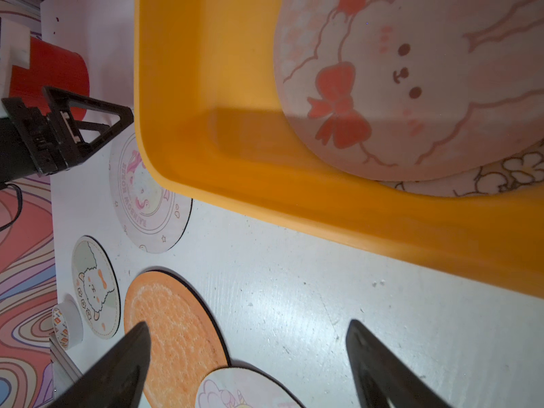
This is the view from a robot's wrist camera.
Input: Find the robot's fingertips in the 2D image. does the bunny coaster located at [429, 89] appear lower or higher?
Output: higher
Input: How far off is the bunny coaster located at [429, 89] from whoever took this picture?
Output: 137 mm
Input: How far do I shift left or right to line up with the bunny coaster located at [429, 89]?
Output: right: 105 mm
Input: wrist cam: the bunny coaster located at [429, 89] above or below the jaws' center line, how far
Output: up: 84 mm
